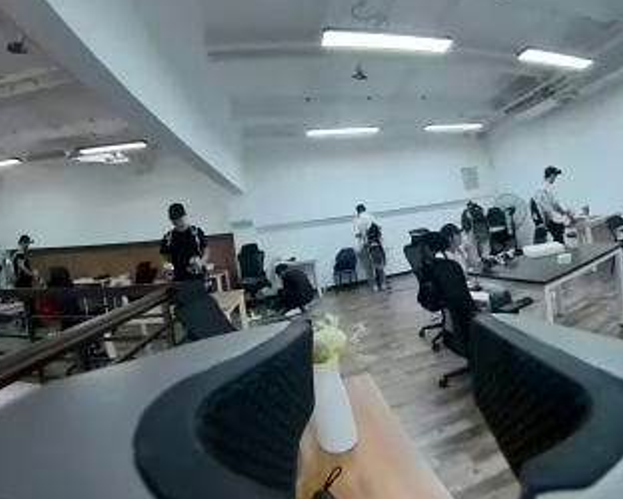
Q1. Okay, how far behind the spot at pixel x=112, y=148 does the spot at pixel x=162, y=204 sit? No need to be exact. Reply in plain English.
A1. In this image, the spot at pixel x=162, y=204 is behind the spot at pixel x=112, y=148 by roughly 153 centimetres.

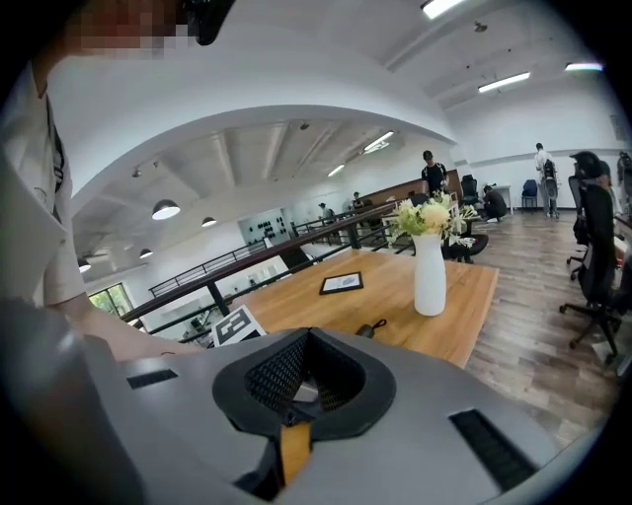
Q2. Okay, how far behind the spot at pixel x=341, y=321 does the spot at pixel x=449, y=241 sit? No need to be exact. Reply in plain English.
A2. In this image, the spot at pixel x=449, y=241 is behind the spot at pixel x=341, y=321 by roughly 82 centimetres.

